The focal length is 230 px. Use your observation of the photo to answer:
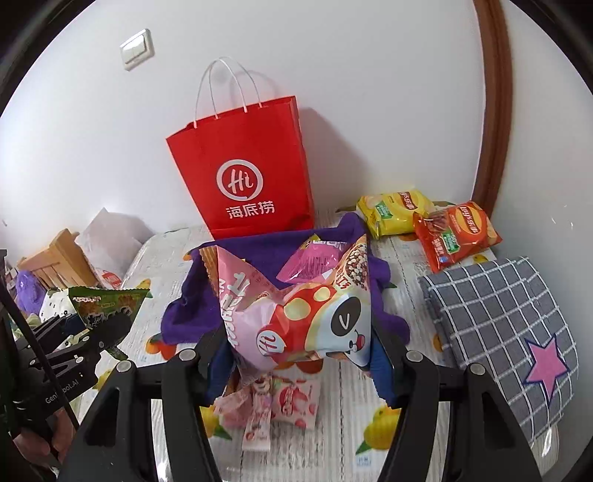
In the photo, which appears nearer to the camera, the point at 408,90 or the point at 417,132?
the point at 408,90

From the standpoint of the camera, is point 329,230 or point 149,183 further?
point 149,183

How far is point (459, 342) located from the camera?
0.747 ft

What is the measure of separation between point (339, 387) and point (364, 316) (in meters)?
0.230

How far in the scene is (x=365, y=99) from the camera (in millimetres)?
374

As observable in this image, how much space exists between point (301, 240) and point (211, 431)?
36.2cm

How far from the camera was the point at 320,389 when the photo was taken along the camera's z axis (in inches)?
10.09

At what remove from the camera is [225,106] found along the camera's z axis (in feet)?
1.259

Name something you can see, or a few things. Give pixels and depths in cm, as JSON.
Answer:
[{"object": "pink panda snack bag", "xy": [315, 318], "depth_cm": 7.6}]

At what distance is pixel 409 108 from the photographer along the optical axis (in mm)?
375

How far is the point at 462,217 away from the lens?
14.00 inches

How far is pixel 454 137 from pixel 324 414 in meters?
0.610

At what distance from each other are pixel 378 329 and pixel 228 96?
0.485 m

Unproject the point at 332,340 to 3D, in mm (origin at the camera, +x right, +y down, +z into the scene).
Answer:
(11, 31, 75)

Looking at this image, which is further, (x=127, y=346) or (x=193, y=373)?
(x=127, y=346)

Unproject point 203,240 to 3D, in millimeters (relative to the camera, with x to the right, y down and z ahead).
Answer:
(-244, -30, 533)

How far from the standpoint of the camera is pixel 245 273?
0.096 m

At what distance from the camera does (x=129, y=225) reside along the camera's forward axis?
577 mm
